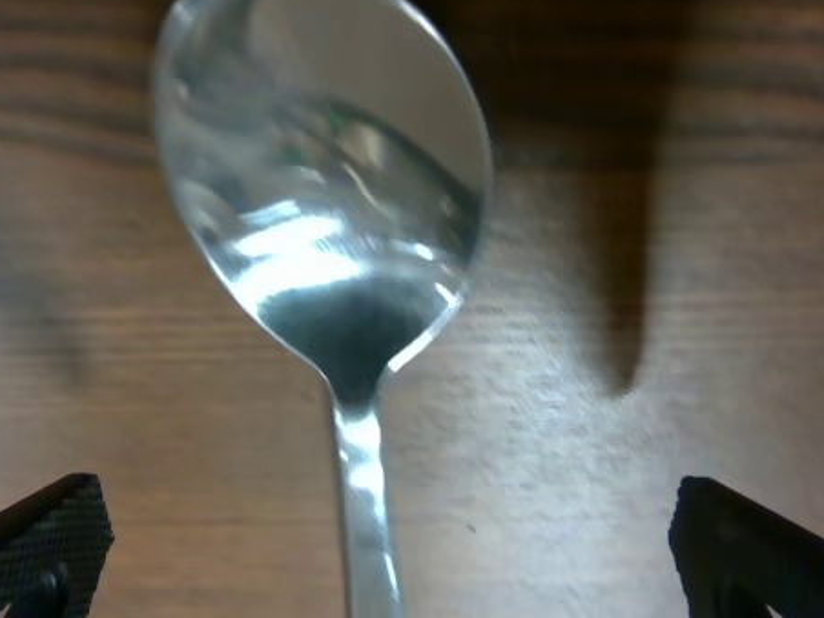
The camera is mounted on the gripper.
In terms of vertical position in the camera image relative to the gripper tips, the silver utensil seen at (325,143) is further up.
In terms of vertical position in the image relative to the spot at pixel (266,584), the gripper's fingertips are further up.
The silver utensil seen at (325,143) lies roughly 5.7cm from the fingertips.
